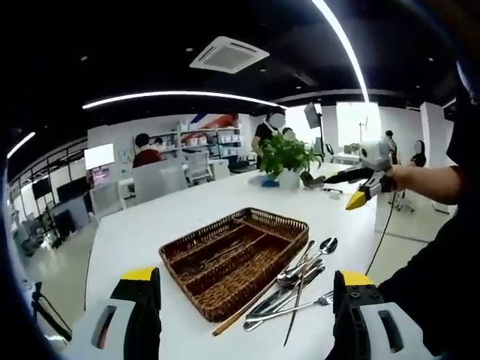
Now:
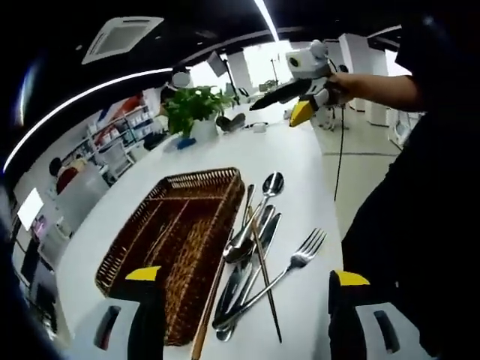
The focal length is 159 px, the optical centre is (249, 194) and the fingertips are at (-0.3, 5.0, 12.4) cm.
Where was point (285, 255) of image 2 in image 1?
[316, 293]
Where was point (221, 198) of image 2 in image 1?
[291, 241]
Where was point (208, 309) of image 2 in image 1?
[248, 306]
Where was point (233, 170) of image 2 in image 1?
[305, 225]
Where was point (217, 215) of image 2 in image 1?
[285, 252]
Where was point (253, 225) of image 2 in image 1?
[303, 267]
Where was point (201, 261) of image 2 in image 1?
[259, 276]
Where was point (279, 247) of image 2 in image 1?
[314, 287]
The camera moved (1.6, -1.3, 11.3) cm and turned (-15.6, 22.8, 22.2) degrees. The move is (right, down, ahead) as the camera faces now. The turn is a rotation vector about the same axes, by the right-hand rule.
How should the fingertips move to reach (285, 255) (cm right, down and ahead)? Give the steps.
In image 1: (316, 293)
Lens distortion: too large to triangulate
Depth by eye ~ 21.5 cm
Right of the camera ~ 5.2 cm
Down from the camera ~ 8.9 cm
Offset = (right, down, depth) - fingertips = (5.2, 8.9, 21.5) - (-0.3, 5.0, 12.4) = (5.5, 3.9, 9.1) cm
If I closed now, would that point be between the fingertips? no
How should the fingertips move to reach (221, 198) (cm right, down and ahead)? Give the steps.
In image 1: (291, 241)
Lens distortion: too large to triangulate
Depth by eye ~ 27.6 cm
Right of the camera = (x - centre x) * depth / focal length = (221 - 249) * 27.6 / 159 = -4.9 cm
Down from the camera = (y - centre y) * depth / focal length = (198 - 194) * 27.6 / 159 = 0.7 cm
Offset = (right, down, depth) - fingertips = (-4.9, 0.7, 27.6) - (-0.3, 5.0, 12.4) = (-4.6, -4.3, 15.2) cm
If I closed now, would that point be between the fingertips? no
